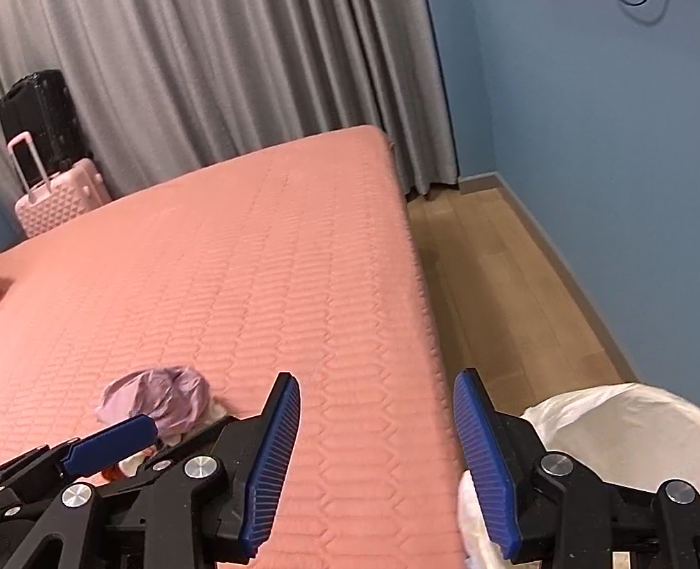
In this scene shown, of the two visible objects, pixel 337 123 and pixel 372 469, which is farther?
pixel 337 123

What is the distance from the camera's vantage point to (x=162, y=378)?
0.403 m

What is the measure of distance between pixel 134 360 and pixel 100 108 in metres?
1.560

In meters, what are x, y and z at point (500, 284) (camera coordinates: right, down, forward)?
(0.473, 0.000, 1.299)

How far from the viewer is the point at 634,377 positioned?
823mm

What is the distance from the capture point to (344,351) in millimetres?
513

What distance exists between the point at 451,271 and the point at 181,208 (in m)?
0.878

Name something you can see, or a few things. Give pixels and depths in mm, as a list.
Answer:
- pink suitcase (58, 196): 1536 mm
- wooden floor strip (499, 287): 1293 mm

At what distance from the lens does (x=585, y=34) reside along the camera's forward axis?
682 millimetres

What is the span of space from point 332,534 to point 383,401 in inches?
6.06

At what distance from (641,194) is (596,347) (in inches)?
18.45

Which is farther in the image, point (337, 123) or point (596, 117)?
point (337, 123)

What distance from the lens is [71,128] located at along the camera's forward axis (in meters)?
1.561

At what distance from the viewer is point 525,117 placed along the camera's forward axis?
121.1 cm

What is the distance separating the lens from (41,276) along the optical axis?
1.066m

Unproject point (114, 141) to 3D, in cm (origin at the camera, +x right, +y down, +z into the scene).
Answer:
(-109.0, -64.8, 168.1)

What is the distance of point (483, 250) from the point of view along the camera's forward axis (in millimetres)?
1457

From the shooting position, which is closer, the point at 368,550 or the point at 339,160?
the point at 368,550
